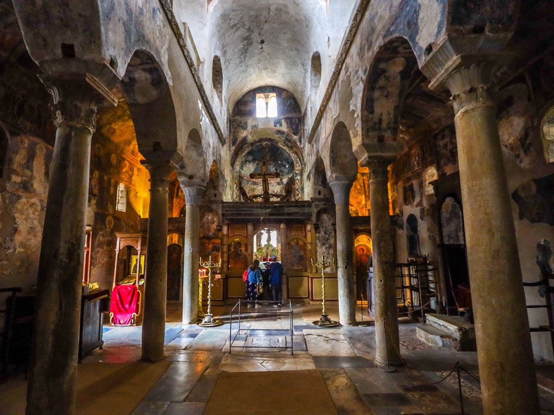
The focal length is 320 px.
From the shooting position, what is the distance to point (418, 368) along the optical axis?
17.5 ft

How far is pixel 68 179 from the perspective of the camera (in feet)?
12.0

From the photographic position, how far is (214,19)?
11.3 m

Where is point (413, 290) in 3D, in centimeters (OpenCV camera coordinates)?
(450, 275, 1027)

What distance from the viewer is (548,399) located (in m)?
4.13

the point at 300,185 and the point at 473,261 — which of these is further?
the point at 300,185

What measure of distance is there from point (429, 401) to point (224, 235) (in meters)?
10.6

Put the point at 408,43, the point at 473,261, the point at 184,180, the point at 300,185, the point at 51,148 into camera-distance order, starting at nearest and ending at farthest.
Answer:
the point at 473,261
the point at 408,43
the point at 51,148
the point at 184,180
the point at 300,185

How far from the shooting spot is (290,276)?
524 inches

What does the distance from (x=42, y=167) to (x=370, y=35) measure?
7.81m

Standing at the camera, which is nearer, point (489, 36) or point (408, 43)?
point (489, 36)

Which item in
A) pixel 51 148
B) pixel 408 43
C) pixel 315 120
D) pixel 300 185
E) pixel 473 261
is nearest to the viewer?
pixel 473 261

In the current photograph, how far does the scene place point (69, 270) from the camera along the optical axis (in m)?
3.53

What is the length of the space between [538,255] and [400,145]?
3258mm

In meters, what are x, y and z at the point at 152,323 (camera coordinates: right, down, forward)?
(-2.38, 2.23, 6.16)

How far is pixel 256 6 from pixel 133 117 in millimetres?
8551

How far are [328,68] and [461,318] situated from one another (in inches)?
313

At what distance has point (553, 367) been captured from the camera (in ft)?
17.0

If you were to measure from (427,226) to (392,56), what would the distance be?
7016 mm

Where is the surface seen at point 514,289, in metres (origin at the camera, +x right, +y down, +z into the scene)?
(2.30, 0.80, 2.99)

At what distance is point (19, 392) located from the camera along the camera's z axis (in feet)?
15.7

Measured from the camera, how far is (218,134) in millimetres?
13567

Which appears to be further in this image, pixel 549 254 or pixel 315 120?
pixel 315 120
